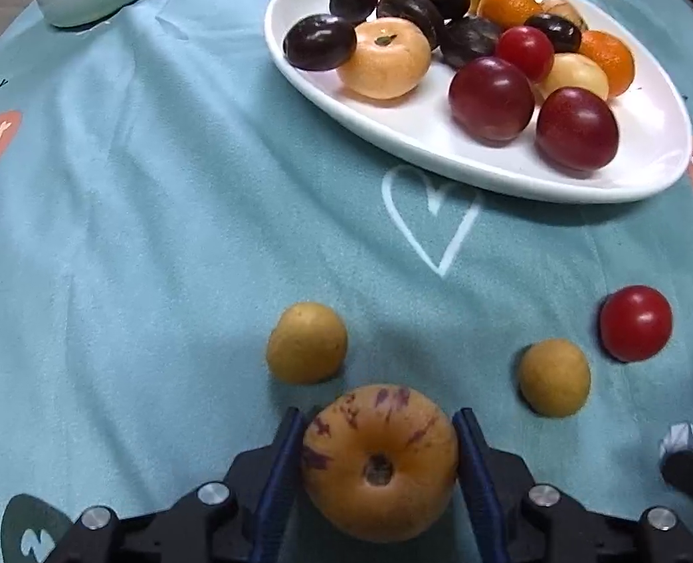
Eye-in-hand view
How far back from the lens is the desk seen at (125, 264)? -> In camera coordinates, the desk seen at (125, 264) has a depth of 151 mm.
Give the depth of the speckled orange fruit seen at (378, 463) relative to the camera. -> From where the picture was taken, the speckled orange fruit seen at (378, 463) is about 97 mm away.
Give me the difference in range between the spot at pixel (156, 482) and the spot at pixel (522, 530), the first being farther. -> The spot at pixel (156, 482) sits deeper in the scene than the spot at pixel (522, 530), by 52 mm.
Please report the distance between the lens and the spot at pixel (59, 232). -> The spot at pixel (59, 232) appears at a camera distance of 156 mm.
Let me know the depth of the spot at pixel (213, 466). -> In this image, the depth of the spot at pixel (213, 466) is roughly 121 mm.
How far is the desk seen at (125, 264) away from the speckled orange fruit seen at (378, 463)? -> Between the desk seen at (125, 264) and the speckled orange fruit seen at (378, 463), the distance is 125 mm.
